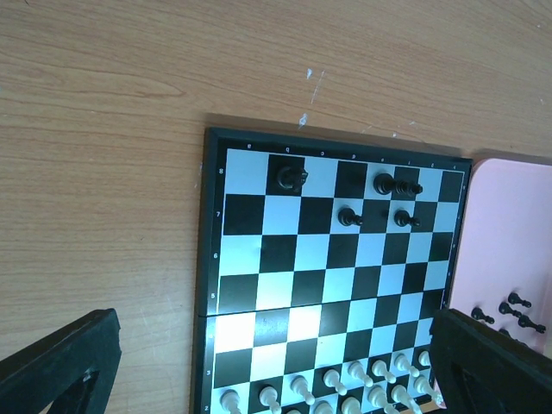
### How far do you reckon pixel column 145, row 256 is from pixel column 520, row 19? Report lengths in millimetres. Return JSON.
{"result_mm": 455}

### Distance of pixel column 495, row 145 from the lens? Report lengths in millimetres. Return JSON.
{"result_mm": 385}

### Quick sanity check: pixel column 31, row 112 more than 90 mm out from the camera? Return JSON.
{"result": true}

